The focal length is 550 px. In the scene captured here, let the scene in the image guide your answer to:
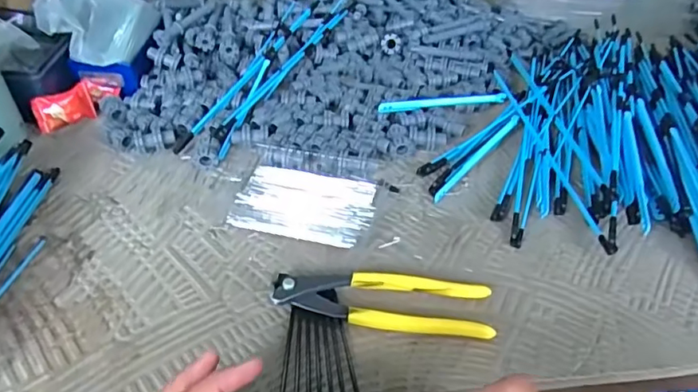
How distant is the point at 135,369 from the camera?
15.11 inches

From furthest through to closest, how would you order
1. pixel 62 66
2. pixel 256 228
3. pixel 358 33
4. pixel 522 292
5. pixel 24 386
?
pixel 358 33, pixel 62 66, pixel 256 228, pixel 522 292, pixel 24 386

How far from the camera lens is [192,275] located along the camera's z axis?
44.2 centimetres

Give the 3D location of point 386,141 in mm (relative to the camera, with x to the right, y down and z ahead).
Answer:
(38, -54, 543)

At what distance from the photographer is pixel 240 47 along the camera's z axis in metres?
0.66

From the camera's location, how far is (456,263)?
0.46 meters

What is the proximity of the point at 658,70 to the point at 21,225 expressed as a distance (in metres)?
0.63

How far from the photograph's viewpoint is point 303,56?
637mm

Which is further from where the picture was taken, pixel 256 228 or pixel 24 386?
pixel 256 228

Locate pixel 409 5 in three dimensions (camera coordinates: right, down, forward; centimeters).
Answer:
(7.9, -24.8, 71.0)

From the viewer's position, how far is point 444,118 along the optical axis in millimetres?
570

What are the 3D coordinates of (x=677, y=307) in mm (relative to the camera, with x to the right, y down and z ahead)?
(253, 86, 421)

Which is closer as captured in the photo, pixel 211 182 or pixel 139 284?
pixel 139 284

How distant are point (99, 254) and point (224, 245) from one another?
10.3 cm

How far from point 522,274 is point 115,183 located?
1.248ft

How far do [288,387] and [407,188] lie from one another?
0.729 feet

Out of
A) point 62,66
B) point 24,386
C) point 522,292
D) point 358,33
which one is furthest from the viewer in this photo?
point 358,33

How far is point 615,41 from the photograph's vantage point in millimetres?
614

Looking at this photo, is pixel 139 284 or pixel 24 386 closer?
pixel 24 386

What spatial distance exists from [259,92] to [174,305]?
26.8 cm

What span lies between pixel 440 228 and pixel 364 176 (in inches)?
3.51

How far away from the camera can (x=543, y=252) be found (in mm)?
462

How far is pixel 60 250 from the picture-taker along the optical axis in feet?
1.50
